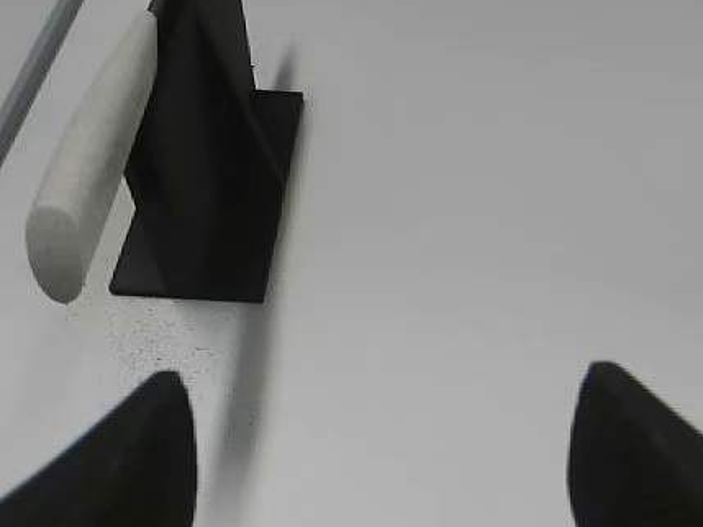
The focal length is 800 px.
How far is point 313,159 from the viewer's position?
470 millimetres

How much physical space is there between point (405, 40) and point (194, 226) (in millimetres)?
227

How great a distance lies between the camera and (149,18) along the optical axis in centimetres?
33.4

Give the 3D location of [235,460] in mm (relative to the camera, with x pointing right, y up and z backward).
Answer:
(-51, -87, -359)

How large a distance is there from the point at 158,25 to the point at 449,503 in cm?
23.6

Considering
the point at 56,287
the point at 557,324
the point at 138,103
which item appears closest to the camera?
the point at 56,287

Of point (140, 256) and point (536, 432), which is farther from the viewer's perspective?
point (140, 256)

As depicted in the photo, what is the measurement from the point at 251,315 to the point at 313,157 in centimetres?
11.3

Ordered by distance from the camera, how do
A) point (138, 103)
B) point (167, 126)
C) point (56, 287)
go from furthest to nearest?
1. point (167, 126)
2. point (138, 103)
3. point (56, 287)

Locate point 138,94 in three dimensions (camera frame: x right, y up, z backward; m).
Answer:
(-0.080, 0.064, -0.308)

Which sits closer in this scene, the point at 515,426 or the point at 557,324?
the point at 515,426

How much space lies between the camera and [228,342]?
396 mm

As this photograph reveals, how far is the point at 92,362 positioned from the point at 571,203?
263mm

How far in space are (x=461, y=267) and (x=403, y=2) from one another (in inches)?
9.14

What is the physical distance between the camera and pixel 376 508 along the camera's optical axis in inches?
13.53

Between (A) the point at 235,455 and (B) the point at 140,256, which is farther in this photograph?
(B) the point at 140,256

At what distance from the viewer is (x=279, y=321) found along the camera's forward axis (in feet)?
1.320

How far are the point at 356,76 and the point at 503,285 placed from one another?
0.599ft

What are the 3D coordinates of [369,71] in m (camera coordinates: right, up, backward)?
(0.012, 0.123, -0.515)

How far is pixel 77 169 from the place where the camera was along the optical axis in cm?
26.4

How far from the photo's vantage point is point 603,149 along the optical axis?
46.6 cm

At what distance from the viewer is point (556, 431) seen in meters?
0.361

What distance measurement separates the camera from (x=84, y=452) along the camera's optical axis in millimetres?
94
